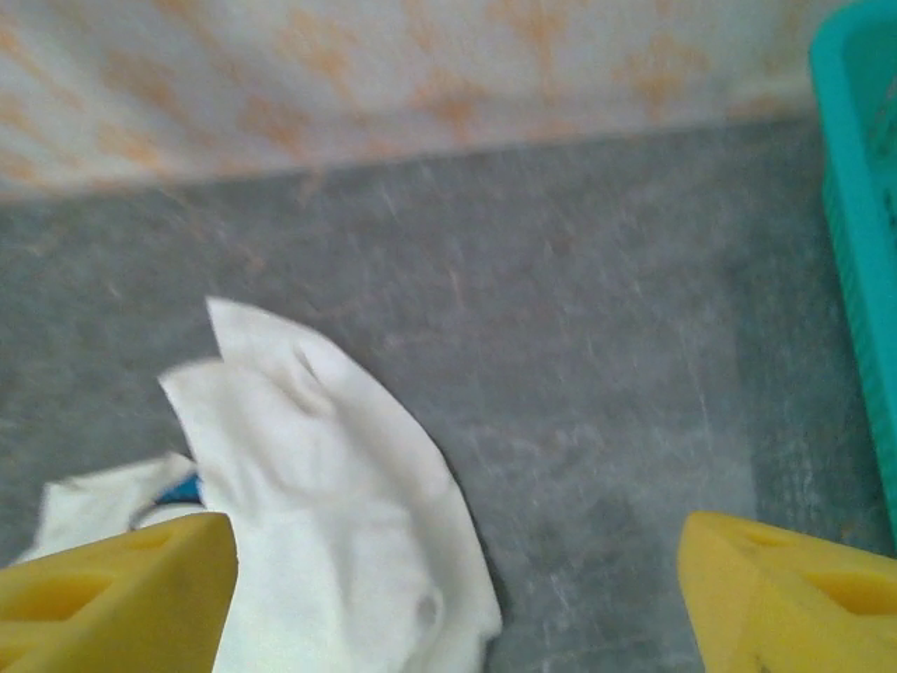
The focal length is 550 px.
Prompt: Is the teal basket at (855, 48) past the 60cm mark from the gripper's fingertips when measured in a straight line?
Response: no

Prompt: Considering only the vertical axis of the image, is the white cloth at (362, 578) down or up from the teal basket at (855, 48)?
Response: down

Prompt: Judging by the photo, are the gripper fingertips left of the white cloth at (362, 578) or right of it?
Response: right

